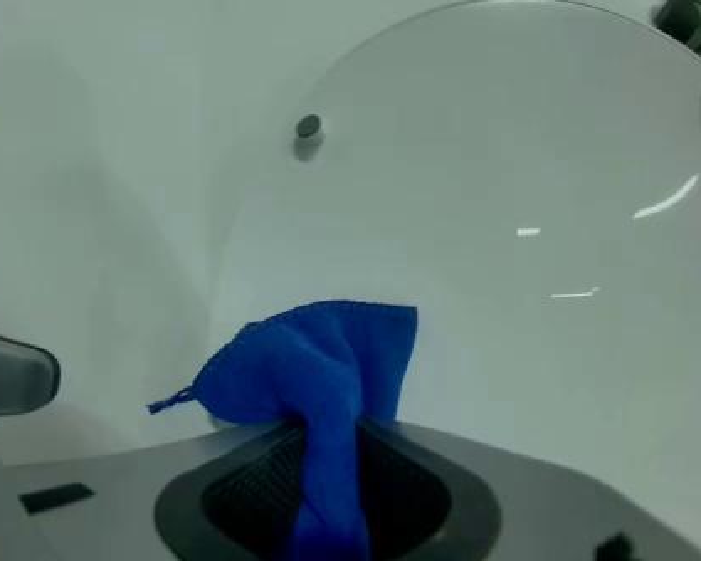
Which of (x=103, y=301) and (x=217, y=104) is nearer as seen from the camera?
(x=103, y=301)

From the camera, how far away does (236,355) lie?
0.367 feet

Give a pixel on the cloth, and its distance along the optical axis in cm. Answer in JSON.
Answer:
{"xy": [323, 403], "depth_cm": 9.7}

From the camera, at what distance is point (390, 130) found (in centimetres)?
12.8

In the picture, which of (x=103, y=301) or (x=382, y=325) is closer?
(x=382, y=325)

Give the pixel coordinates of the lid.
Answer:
(547, 252)

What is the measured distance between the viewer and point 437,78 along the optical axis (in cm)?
12.0

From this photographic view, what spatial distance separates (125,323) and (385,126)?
1.366 feet

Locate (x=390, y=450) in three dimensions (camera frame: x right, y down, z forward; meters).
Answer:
(0.014, 0.056, 0.074)

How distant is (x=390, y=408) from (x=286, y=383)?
0.053 m

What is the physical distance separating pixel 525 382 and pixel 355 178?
0.450 ft

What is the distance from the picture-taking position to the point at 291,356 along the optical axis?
4.23 inches

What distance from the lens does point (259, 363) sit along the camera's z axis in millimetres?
110

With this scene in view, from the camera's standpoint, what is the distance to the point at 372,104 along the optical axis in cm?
12.9

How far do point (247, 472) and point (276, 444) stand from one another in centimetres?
1.7

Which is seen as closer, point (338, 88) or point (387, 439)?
point (387, 439)

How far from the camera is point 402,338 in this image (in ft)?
0.407

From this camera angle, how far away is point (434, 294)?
0.423 feet

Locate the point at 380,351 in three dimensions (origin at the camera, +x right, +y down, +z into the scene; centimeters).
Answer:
(1.5, 3.5, 12.0)
